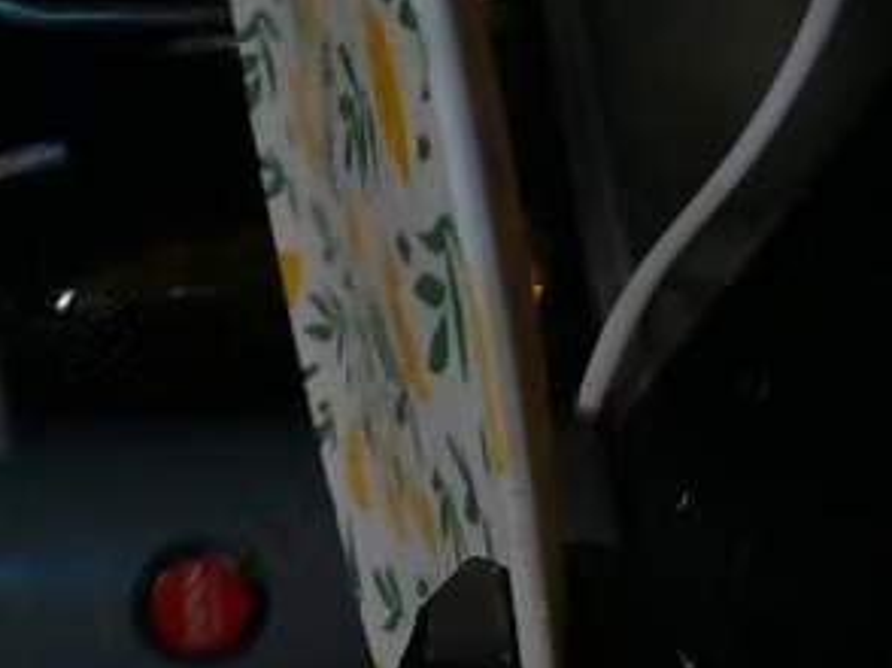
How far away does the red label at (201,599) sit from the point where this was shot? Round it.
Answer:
43 cm
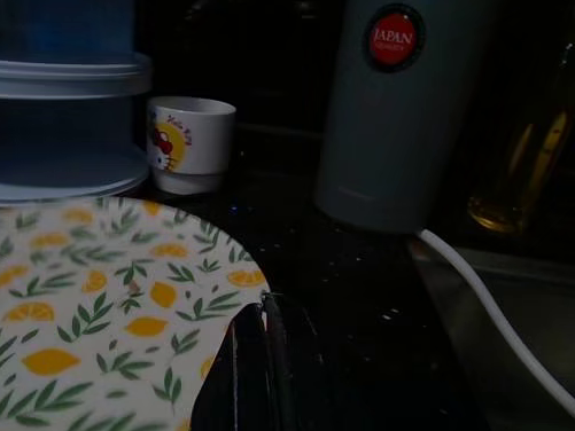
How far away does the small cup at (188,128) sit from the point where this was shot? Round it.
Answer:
41 cm
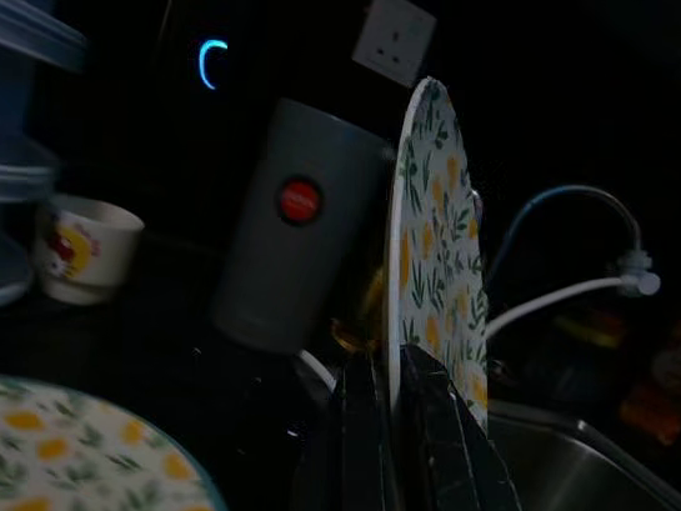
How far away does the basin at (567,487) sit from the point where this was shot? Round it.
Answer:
73 cm
